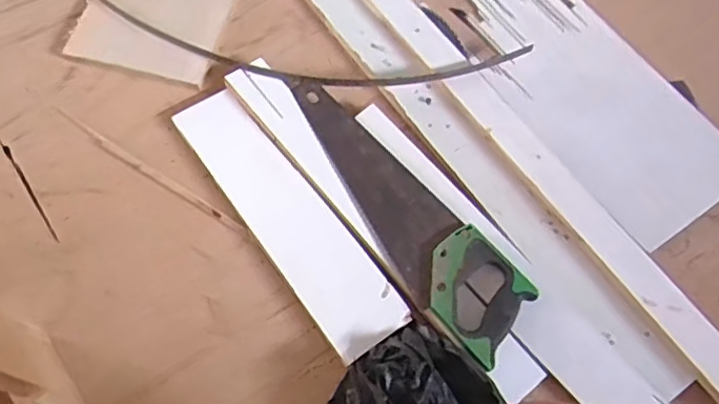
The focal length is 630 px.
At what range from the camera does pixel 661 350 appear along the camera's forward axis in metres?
0.752

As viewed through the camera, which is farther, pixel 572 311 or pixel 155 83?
pixel 155 83

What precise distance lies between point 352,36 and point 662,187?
48.7cm

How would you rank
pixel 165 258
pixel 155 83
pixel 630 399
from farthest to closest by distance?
pixel 155 83
pixel 165 258
pixel 630 399

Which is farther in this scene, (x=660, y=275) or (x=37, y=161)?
(x=37, y=161)

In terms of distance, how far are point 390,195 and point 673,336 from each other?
0.379 meters

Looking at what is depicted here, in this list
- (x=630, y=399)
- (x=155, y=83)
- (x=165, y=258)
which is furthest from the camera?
(x=155, y=83)

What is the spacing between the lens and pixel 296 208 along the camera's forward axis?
0.808 metres

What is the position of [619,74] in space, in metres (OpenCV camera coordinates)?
(0.369, -0.181, 0.895)

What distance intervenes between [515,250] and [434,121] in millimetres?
215

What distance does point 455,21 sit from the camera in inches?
38.16

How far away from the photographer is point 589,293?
77.1 cm

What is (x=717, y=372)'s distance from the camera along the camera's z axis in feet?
2.401

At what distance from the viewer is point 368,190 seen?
2.648 ft

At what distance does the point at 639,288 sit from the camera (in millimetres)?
799

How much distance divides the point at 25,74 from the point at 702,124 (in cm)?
95.7

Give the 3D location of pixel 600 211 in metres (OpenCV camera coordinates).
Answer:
(0.310, 0.013, 0.812)

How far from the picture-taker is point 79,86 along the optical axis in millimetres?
895

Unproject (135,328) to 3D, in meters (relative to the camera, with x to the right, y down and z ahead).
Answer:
(-0.267, 0.150, 0.750)

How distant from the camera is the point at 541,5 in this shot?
979 millimetres

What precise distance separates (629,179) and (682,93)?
0.498 ft

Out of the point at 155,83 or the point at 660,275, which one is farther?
the point at 155,83

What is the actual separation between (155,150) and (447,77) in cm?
41.8
